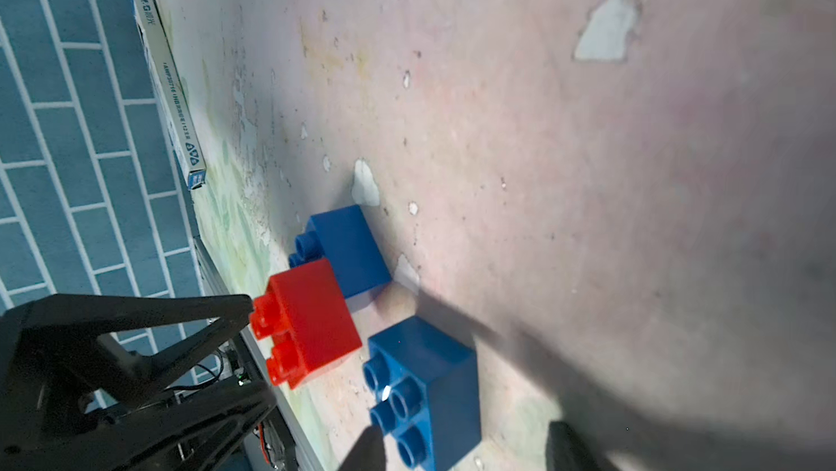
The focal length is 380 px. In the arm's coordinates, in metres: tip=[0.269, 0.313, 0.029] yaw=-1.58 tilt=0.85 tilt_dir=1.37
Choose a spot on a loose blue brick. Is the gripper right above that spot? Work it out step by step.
Loose blue brick: pixel (425, 394)
Spot straight below the gripper: (503, 398)
Error right in the image ≈ -0.010 m
Error up in the image ≈ 0.005 m
Image right, in the arm's axes = (cos(yaw), sin(yaw)) = (cos(-1.58), sin(-1.58)) = (-0.009, -1.000)
Image up, in the arm's axes = (-sin(yaw), cos(yaw)) = (1.000, -0.009)
Move = error right · image right + error up · image up = -0.010 · (-0.009, -1.000) + 0.005 · (1.000, -0.009) = (0.005, 0.010) m
New position = tip + move = (0.269, 0.313) + (0.005, 0.010) = (0.274, 0.323) m
Distance to move = √(0.005² + 0.010²) = 0.011 m
Lined up (within 0.02 m)? 0.011 < 0.02, so yes
